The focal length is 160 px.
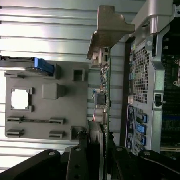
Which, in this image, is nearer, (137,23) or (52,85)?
(52,85)

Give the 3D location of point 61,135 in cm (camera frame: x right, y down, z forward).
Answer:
(-7.1, 11.4, 39.4)

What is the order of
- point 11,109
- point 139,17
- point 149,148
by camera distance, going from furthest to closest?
point 11,109
point 139,17
point 149,148

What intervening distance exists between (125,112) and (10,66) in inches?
11.25

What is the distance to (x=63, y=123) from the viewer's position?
418mm

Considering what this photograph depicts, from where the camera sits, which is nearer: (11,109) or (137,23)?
(137,23)

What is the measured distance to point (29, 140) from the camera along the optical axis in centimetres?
42.5

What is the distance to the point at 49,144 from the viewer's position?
0.425m

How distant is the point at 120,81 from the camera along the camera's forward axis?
42.4 cm

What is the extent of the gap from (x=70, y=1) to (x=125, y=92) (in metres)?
0.282

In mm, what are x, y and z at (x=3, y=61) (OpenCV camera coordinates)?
(-148, -49, 266)

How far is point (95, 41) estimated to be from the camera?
124 millimetres

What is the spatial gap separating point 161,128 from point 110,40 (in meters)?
0.200

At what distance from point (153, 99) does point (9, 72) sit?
0.318 meters

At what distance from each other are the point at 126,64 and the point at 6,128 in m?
0.361

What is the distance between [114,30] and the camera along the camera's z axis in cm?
10.2

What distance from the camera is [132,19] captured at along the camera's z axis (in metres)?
0.420

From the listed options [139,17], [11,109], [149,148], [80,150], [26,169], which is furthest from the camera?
[11,109]

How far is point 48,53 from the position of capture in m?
0.422

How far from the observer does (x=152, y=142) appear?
10.17 inches

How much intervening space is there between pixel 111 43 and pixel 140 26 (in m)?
0.212

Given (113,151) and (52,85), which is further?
(52,85)

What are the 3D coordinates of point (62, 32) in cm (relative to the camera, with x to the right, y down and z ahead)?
(-7.4, -15.5, 42.1)
